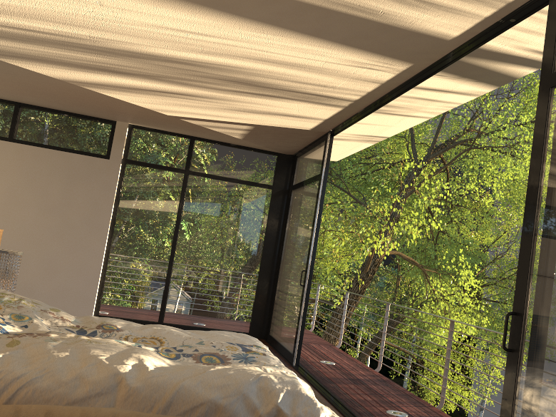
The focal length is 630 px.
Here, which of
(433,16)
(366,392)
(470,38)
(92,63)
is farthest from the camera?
(366,392)

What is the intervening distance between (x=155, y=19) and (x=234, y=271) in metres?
5.33

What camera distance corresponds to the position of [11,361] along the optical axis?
232cm

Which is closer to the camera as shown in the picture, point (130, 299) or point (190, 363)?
point (190, 363)

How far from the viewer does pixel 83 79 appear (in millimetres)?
4680

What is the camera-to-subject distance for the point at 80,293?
7928 millimetres

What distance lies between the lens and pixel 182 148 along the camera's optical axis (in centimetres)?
834

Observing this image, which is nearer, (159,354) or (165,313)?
(159,354)

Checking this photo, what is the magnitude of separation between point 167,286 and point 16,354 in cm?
586

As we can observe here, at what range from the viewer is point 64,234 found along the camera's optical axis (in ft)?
26.0

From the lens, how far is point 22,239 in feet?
25.8

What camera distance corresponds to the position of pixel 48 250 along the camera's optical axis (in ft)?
25.9

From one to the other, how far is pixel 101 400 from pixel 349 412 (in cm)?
287

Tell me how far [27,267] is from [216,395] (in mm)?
6140

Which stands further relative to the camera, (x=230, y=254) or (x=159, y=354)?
(x=230, y=254)

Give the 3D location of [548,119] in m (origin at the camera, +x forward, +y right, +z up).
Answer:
(2.62, 1.17, 0.39)

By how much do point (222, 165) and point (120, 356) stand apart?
600 cm

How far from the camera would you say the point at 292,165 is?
8579 mm

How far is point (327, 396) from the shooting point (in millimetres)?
5202

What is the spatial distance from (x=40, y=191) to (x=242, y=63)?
465 cm

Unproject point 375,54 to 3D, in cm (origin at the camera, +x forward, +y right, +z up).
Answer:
(388, 61, 96)

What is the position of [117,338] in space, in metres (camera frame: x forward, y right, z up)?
(3.17, -0.78, -0.63)

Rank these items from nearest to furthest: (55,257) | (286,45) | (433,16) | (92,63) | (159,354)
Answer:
(159,354) → (433,16) → (286,45) → (92,63) → (55,257)
